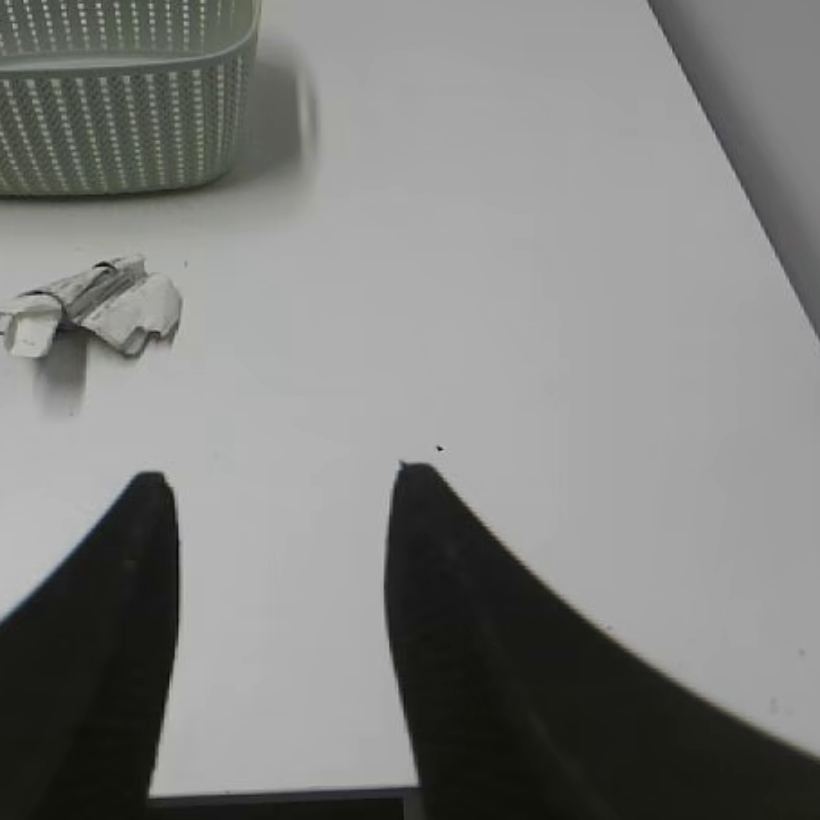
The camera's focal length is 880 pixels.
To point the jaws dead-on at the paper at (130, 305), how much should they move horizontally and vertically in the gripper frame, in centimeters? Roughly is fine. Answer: 7 centimeters to the left; 9 centimeters down
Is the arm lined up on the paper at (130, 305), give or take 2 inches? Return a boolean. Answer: False
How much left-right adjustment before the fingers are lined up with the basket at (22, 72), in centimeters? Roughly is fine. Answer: 12 centimeters to the left
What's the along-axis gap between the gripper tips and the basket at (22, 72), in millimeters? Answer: 334 millimeters
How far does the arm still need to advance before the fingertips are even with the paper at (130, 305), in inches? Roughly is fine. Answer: 12 inches
